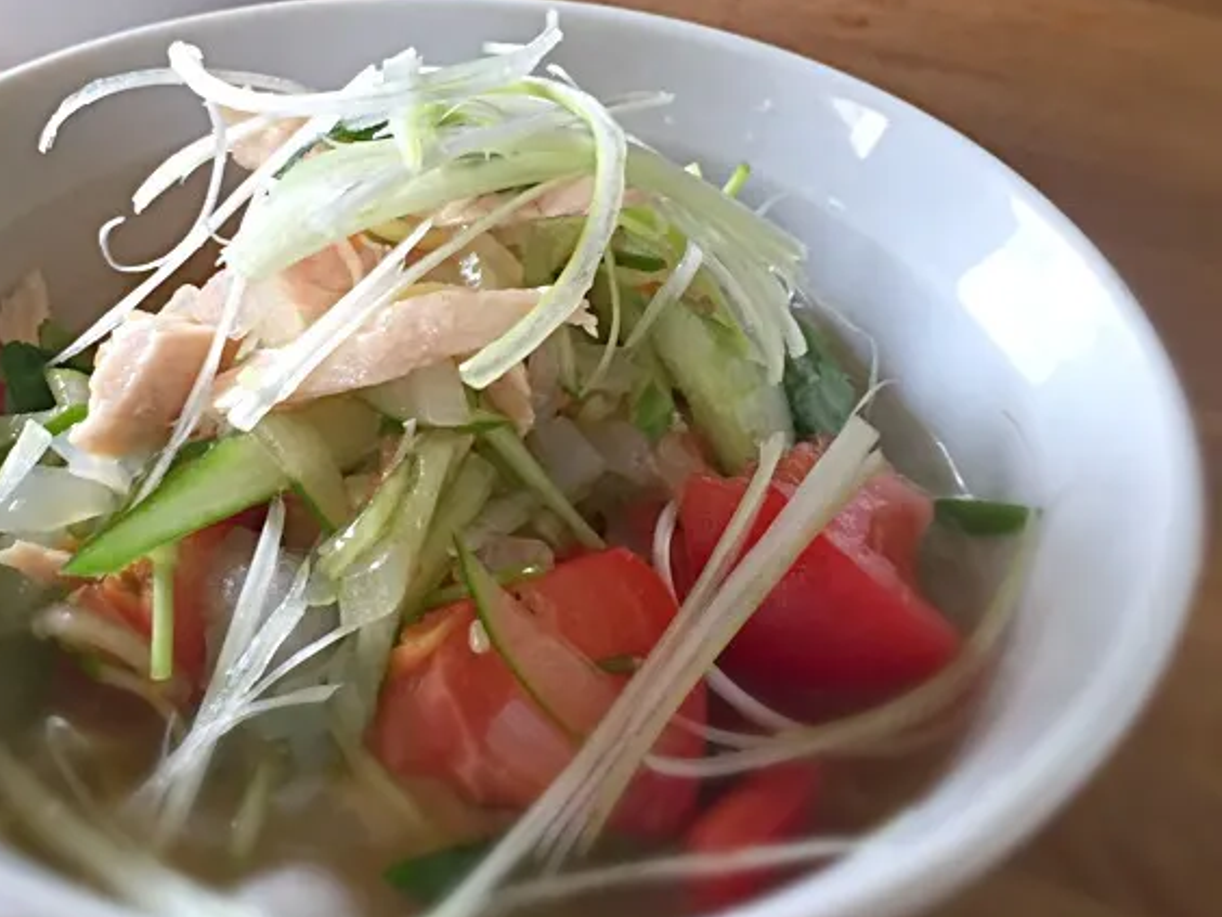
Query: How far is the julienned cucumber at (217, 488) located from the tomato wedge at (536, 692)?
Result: The julienned cucumber at (217, 488) and the tomato wedge at (536, 692) sit about 5.1 cm from each other.
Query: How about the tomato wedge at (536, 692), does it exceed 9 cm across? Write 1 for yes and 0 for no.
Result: 0
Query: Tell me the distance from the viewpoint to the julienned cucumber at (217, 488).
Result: Relative to the camera, the julienned cucumber at (217, 488) sits at a depth of 38.5 cm.
